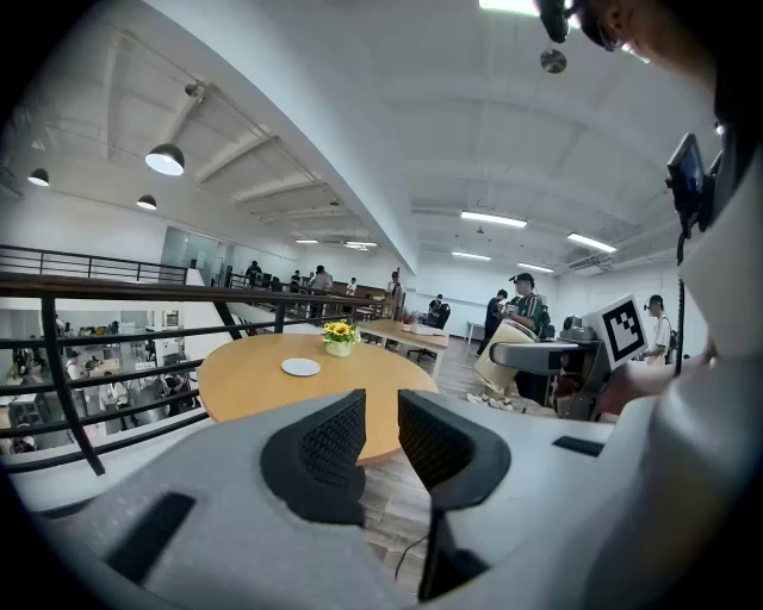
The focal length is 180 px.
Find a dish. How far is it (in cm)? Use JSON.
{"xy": [299, 367], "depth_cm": 66.4}
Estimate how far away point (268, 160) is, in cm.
302.2
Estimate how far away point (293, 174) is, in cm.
361.4
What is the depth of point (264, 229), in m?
5.917
